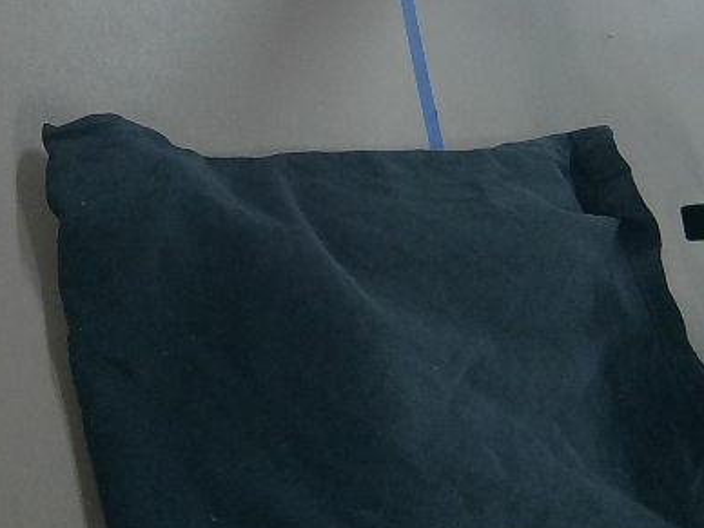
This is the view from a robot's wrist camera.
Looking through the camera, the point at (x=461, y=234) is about 441 millimeters away.
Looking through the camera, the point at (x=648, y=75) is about 606 millimeters away.
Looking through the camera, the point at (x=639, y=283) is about 515 millimeters away.
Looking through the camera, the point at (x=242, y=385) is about 340 millimeters away.
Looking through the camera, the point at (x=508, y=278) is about 453 millimeters away.
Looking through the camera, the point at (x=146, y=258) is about 327 millimeters away.
